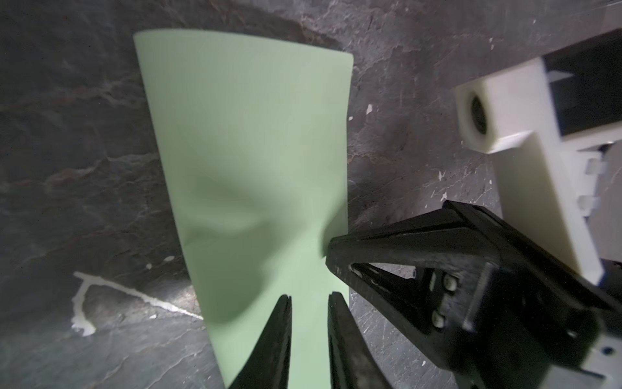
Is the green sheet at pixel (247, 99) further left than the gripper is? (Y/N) Y.
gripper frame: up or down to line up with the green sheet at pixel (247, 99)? up
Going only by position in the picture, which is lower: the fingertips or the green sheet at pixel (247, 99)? The fingertips.
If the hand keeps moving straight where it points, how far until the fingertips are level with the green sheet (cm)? 4.0
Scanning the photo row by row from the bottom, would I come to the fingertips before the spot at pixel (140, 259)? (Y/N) Y.
